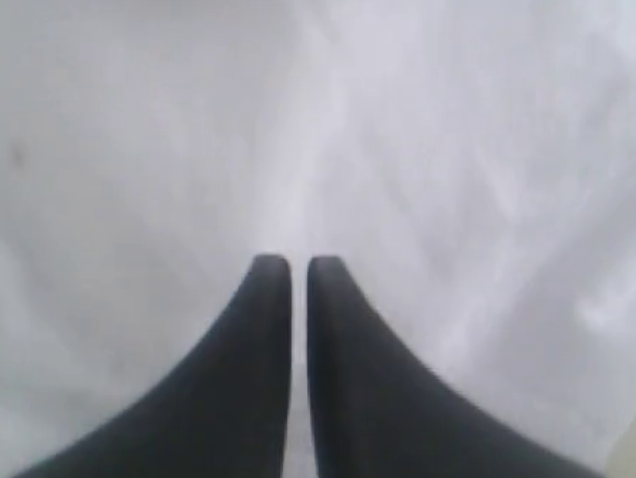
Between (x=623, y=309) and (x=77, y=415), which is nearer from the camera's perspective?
(x=77, y=415)

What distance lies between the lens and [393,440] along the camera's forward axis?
0.068 m

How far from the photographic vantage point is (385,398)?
0.077 m

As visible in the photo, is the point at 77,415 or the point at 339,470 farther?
the point at 77,415

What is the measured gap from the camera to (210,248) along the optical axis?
153 mm

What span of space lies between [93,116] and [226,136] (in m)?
0.028

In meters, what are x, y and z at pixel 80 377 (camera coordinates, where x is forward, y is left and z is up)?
(0.148, 0.049, -0.028)

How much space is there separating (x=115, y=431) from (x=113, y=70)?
89 mm

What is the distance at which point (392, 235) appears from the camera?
0.170 metres

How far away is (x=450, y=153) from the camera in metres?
0.173

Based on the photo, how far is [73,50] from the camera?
0.135 meters

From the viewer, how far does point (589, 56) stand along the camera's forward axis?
0.184 metres

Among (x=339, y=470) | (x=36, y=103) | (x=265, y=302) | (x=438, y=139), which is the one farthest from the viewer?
(x=438, y=139)

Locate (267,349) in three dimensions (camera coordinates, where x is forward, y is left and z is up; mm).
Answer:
(90, 6, -14)

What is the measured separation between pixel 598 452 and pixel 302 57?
5.57 inches

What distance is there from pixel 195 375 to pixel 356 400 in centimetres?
1.9

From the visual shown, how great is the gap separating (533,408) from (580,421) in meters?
0.018

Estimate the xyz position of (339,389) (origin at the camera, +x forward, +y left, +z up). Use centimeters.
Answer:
(7.9, -0.2, -1.6)

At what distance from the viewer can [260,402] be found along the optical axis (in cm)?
7.8

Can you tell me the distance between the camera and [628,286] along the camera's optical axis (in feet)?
0.669

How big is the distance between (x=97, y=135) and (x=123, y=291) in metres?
0.033

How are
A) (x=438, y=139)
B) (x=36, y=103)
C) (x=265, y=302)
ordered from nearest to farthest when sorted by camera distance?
(x=265, y=302), (x=36, y=103), (x=438, y=139)

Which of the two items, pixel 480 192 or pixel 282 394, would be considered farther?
pixel 480 192
